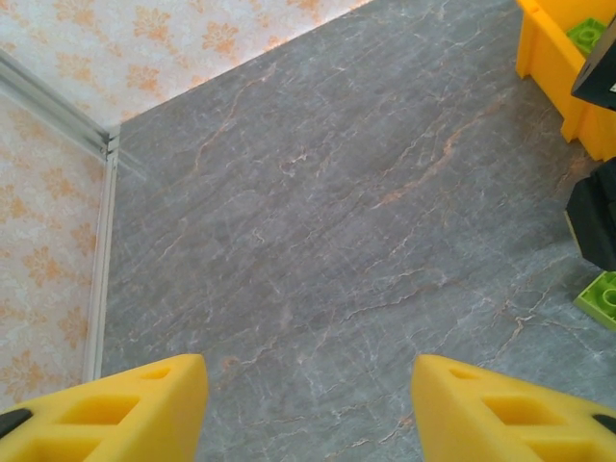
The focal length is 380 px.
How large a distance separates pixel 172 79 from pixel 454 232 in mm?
503

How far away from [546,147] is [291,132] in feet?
0.92

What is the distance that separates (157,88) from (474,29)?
476mm

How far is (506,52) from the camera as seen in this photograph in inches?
16.17

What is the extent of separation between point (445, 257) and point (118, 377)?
0.32 metres

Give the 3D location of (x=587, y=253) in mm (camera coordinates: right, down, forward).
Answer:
(192, 15, 253)

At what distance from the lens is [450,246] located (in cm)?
35.0

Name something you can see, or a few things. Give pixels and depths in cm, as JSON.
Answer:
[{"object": "lime brick", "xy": [605, 298], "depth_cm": 27.7}]

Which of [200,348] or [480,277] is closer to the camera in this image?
[480,277]

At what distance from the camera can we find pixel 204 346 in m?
0.41

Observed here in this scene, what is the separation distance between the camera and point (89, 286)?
1.871 feet

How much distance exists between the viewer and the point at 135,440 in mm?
58

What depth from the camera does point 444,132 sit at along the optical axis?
1.314ft

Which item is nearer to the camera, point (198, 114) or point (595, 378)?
point (595, 378)

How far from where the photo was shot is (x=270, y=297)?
39.9cm

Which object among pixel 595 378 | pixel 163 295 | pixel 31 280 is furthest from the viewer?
pixel 31 280

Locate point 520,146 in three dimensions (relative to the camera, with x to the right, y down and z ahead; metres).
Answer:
(0.210, -0.082, 0.363)

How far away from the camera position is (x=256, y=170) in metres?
0.48
